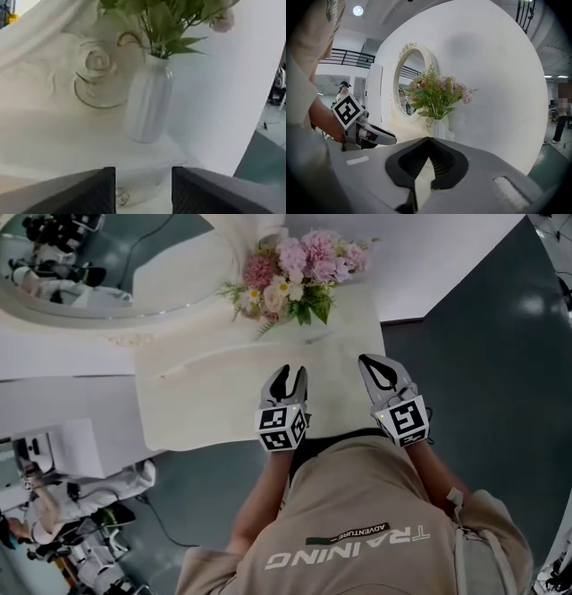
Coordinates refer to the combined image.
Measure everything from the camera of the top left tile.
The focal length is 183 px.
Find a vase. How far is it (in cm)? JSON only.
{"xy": [147, 96], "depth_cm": 24.3}
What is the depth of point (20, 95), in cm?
25.5
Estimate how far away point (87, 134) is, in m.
0.26
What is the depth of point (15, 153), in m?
0.18
